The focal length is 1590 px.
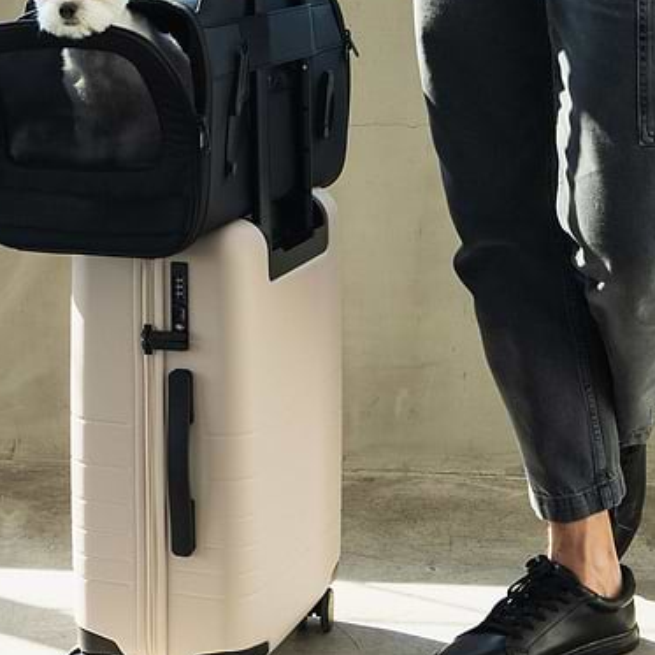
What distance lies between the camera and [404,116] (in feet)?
7.97

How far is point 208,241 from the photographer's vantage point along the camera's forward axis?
1.55 m

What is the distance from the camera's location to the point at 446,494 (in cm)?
242

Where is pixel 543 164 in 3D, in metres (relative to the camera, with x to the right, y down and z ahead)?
(0.24, -0.18, 1.75)

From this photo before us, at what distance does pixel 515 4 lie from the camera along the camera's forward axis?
1.69 metres

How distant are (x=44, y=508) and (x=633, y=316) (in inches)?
40.4

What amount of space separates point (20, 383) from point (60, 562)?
1.60 feet

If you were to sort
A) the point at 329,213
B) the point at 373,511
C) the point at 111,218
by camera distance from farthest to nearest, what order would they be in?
the point at 373,511, the point at 329,213, the point at 111,218

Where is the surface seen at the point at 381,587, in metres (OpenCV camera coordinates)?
(0.07, 0.33, 2.04)

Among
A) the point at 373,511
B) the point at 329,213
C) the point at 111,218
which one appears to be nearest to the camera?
the point at 111,218

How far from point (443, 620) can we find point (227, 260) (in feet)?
2.03

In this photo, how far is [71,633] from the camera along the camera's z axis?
1.88 m

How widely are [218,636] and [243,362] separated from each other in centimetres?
28

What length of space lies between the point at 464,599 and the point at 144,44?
892 millimetres

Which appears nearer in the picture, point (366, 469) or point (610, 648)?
point (610, 648)

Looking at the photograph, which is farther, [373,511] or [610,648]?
[373,511]

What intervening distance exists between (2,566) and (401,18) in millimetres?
1003

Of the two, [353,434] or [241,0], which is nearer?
[241,0]

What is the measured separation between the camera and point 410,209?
2.46m

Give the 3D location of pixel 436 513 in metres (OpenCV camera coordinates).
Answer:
(0.16, 0.27, 2.34)

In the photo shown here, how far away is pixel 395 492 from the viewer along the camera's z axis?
2.43 metres

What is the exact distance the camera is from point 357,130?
96.1 inches

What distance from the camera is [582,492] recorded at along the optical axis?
177cm
